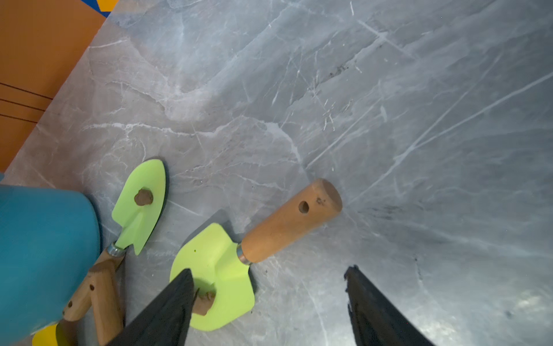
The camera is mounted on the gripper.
Along the camera's viewing axis, the wide green trowel at pixel column 215, row 251 is 17.5 cm out.
With respect to the gripper tips, the lateral displacement of the wide green trowel at pixel column 215, row 251 is 5.1 cm to the left.
